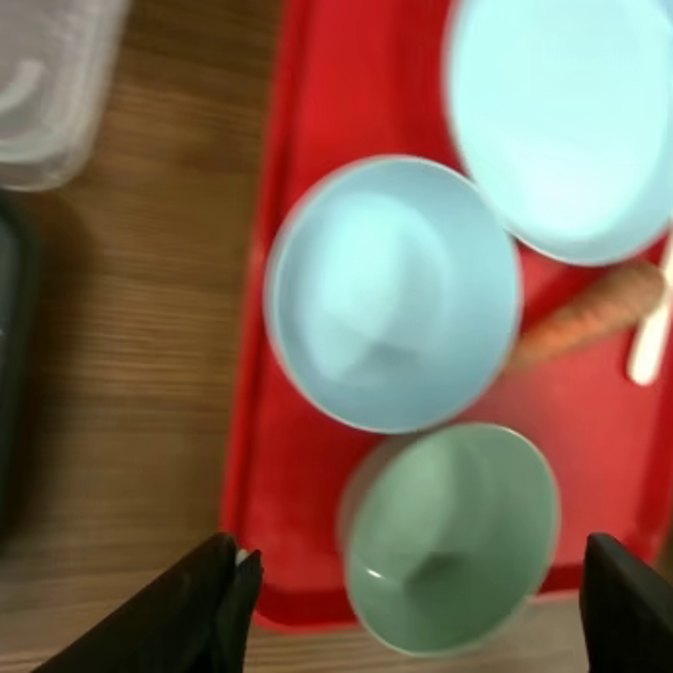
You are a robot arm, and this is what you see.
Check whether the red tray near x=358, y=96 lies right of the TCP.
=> No
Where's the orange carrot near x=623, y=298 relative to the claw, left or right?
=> Right
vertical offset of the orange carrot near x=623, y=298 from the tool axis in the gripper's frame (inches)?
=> Down: 2.5 inches
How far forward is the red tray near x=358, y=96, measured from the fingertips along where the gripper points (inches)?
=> 9.9 inches
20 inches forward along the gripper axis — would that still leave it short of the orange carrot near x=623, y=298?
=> No
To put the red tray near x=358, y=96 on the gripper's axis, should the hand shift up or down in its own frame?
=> Up
